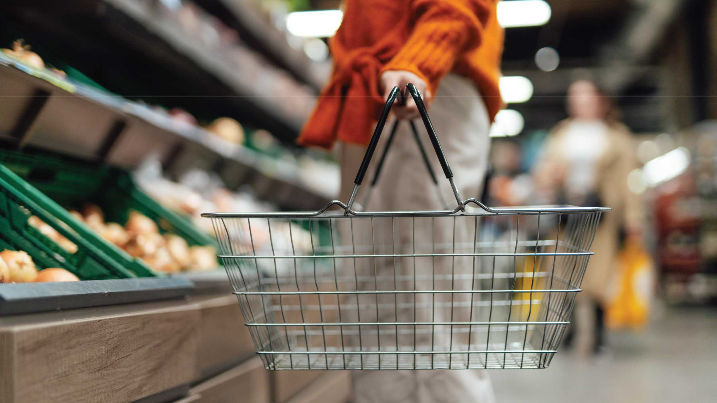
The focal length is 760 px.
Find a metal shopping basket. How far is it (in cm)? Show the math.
Location: (406, 280)
Endpoints: (231, 282), (581, 277)
Apparent size = sqrt((581 - 231)^2 + (282 - 277)^2) = 350 px
Physical size ≈ 37.0 cm
Distance from the camera = focal length * physical size / apparent size = 760 * 37.0 / 350 = 80.3 cm
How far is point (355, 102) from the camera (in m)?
0.769
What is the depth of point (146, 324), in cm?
67.6
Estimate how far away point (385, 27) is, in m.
0.801
